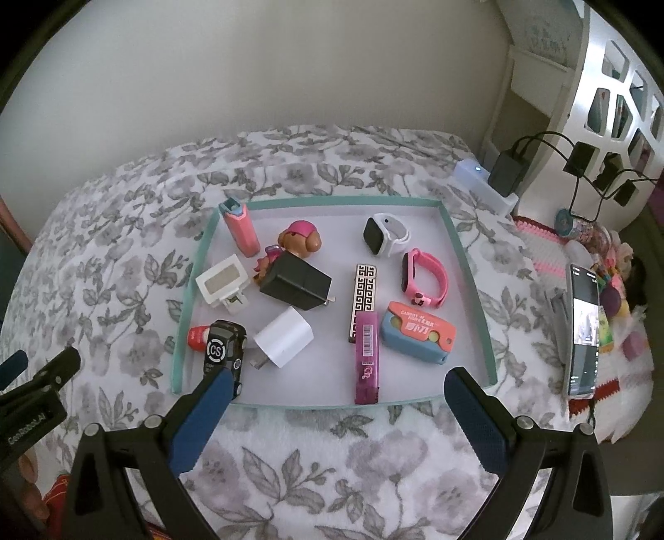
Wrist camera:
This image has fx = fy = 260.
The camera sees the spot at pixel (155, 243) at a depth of 30 cm.
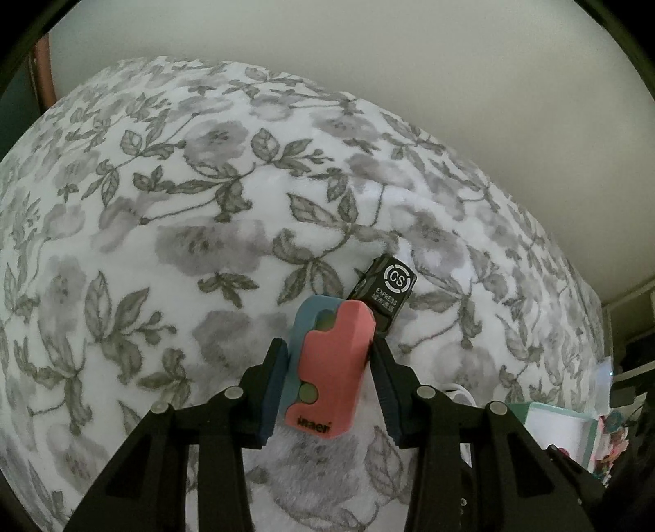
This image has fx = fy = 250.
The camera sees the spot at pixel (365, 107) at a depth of 27 cm.
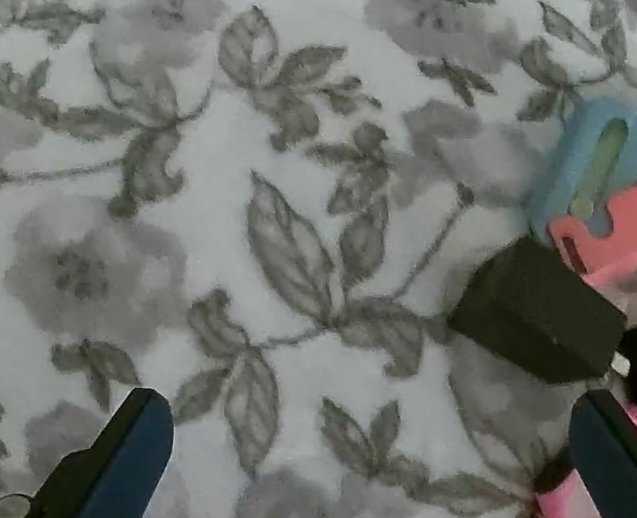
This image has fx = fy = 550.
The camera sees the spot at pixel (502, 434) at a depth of 19 cm.
